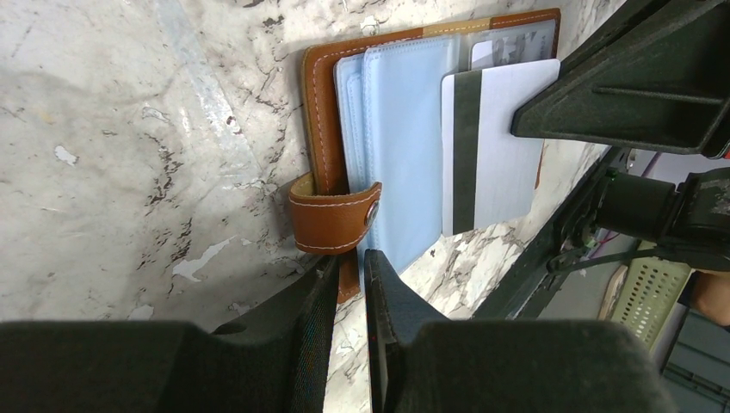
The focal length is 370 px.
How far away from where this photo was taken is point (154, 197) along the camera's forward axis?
0.326 feet

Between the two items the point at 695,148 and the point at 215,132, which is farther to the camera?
the point at 695,148

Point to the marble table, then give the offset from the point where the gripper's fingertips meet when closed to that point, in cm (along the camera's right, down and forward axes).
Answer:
(129, 129), offset (-5.1, -3.9, -5.8)

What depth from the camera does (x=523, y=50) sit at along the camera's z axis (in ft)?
0.578

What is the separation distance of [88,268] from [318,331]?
6.0 centimetres

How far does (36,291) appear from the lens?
3.45 inches

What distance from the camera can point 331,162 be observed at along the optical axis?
129 mm

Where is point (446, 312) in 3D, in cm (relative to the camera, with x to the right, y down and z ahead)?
(5.1, 6.7, 24.6)

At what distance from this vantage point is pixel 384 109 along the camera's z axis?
0.432 feet

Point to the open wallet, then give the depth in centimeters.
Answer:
(320, 112), 11.9 centimeters

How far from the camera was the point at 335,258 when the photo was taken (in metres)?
0.132

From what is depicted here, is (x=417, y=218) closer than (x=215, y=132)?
No

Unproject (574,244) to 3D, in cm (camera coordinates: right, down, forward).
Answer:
(21.4, 3.5, 38.5)

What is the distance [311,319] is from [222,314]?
5.7 centimetres

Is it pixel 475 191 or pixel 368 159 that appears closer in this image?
pixel 368 159

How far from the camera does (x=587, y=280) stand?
52.6 centimetres

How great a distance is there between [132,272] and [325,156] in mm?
66

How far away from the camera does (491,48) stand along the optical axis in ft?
0.549
